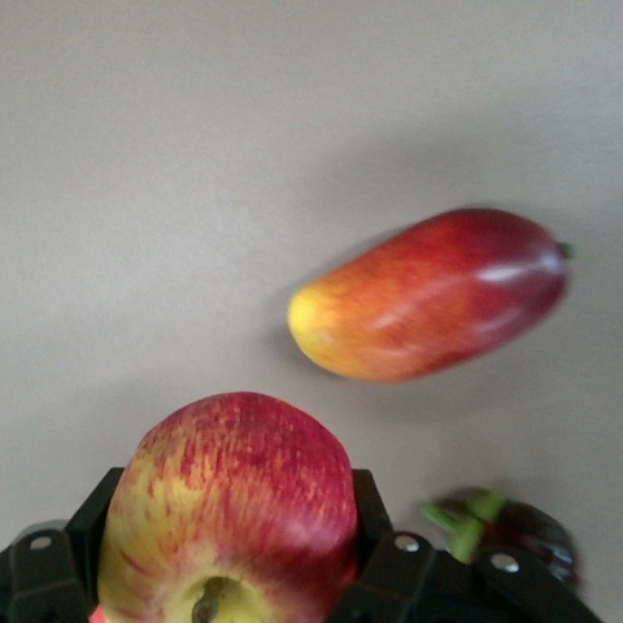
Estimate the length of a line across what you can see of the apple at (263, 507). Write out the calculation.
True span ≈ 6.1 cm
Endpoints: (109, 507), (356, 507)
Span in the image = 356 - 109 = 247 px
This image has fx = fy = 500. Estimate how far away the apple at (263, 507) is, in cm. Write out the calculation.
Depth = focal length · true span / span in the image = 500 · 6.1 / 247 = 12.3 cm
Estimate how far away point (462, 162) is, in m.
0.245
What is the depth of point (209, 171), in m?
0.262
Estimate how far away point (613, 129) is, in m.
0.234
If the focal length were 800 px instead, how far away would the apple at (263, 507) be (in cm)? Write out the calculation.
Depth = focal length · true span / span in the image = 800 · 6.1 / 247 = 19.8 cm
